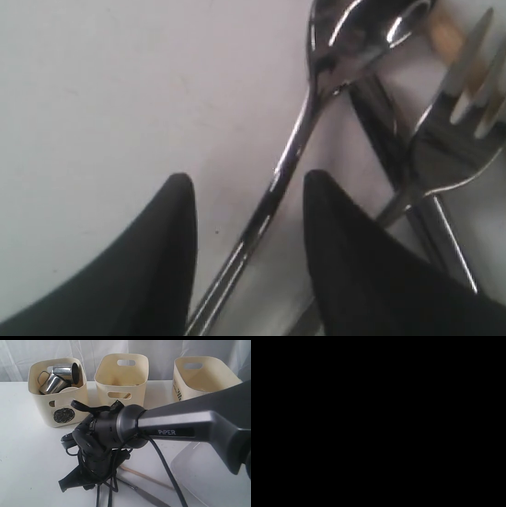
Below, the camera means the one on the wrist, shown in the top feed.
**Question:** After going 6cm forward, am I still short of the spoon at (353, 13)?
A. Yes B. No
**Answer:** B

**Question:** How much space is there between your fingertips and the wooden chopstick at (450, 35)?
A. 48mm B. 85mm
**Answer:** B

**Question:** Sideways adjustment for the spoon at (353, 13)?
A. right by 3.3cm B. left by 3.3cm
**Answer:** A

